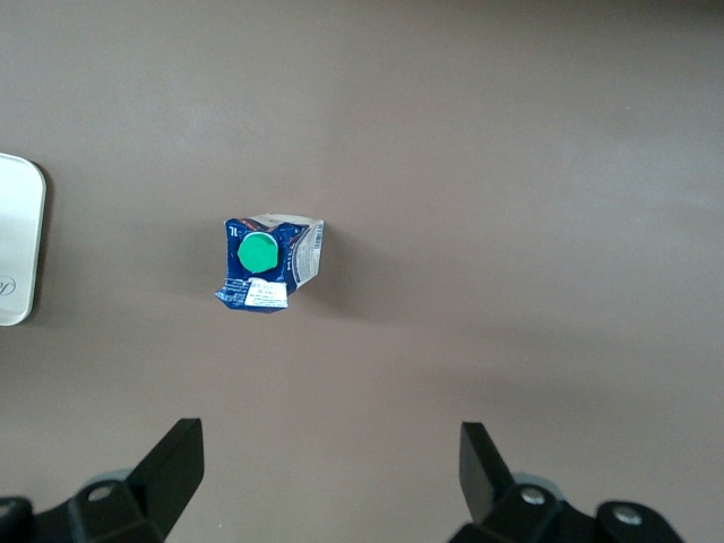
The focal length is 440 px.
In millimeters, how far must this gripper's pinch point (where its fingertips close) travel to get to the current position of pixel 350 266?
406

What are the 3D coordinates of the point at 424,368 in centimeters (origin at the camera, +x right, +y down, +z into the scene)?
(8.0, 12.7, 58.5)

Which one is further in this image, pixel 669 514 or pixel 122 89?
pixel 669 514

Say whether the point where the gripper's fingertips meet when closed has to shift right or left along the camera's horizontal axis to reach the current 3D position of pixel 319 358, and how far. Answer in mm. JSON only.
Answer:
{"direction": "left", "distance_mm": 50}

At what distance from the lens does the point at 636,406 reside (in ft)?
1.93

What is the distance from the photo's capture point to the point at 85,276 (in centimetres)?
57.0

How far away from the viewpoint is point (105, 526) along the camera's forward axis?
95 mm

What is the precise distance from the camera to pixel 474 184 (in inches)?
21.49

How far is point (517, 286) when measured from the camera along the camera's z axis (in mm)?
566

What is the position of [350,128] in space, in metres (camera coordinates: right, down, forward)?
(-0.018, -0.178, 0.537)

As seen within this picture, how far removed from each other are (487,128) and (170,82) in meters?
0.39

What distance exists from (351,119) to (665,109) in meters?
0.38

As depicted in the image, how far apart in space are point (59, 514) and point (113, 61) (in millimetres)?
576

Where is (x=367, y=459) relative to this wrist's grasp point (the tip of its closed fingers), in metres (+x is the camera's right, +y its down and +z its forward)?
(0.014, 0.200, 0.443)

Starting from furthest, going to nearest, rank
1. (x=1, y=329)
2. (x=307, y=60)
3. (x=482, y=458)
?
(x=1, y=329) > (x=307, y=60) > (x=482, y=458)

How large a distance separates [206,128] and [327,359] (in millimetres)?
331

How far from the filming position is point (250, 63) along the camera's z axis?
0.53 m

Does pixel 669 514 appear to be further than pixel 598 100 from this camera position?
Yes

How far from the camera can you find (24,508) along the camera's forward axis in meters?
0.12

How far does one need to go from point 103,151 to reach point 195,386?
0.33 meters

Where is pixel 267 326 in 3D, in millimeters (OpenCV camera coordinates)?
(-129, 70, 578)

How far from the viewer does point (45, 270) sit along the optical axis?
57.0 centimetres

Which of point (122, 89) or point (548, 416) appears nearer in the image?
point (122, 89)

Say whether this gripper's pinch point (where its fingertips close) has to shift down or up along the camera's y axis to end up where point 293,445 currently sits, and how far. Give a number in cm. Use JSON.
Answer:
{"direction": "down", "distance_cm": 17.9}

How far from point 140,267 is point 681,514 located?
0.82 m

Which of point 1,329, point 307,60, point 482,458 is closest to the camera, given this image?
point 482,458

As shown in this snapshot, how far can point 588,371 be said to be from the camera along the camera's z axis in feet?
1.91
